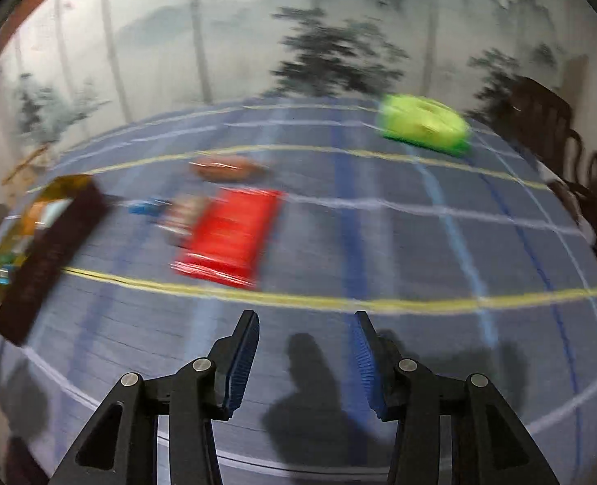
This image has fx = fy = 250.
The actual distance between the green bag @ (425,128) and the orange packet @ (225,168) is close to 11 in.
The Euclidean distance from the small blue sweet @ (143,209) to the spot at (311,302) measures 9 in.
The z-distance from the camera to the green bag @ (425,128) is 12 in.
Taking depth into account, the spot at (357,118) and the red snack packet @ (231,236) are 14 in apart.
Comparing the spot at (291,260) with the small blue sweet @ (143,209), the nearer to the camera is the spot at (291,260).
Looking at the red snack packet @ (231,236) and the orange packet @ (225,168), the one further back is the orange packet.
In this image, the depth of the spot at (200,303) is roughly 7 in.
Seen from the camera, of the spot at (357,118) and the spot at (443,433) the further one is the spot at (357,118).
